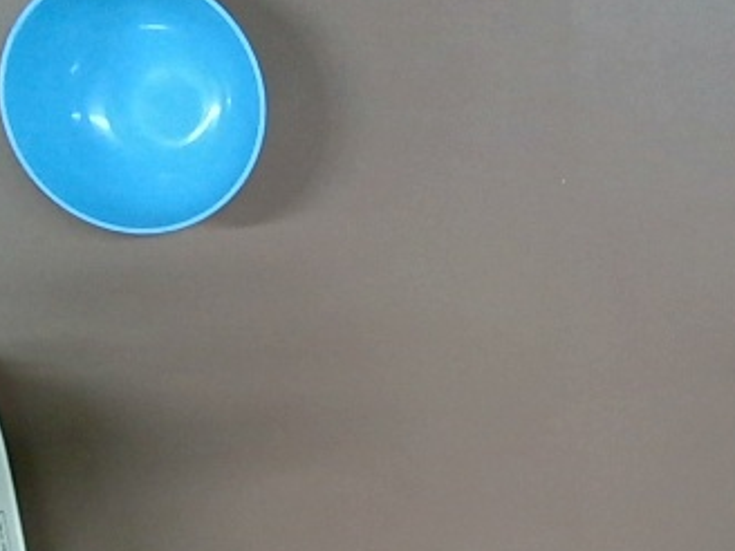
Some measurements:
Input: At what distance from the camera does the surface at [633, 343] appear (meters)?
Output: That's 0.532 meters.
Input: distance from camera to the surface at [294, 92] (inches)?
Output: Its depth is about 20.1 inches.
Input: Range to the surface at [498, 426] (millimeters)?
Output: That's 548 millimeters.
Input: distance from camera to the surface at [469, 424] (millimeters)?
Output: I'd estimate 549 millimeters.
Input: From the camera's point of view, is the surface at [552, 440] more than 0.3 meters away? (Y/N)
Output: Y
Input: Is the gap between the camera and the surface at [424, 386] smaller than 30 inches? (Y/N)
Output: Y
